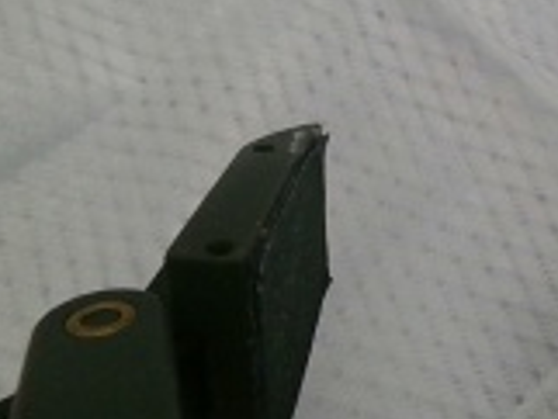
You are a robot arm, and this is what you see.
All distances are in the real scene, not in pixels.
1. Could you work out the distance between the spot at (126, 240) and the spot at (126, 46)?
Roughly 1.8 inches in a straight line.
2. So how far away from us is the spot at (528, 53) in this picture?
It's 7.5 inches away.
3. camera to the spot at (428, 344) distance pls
Looks like 6.4 inches.
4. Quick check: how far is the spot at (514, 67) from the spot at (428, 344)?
It's about 3.0 inches.
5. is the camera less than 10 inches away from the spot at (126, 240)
yes
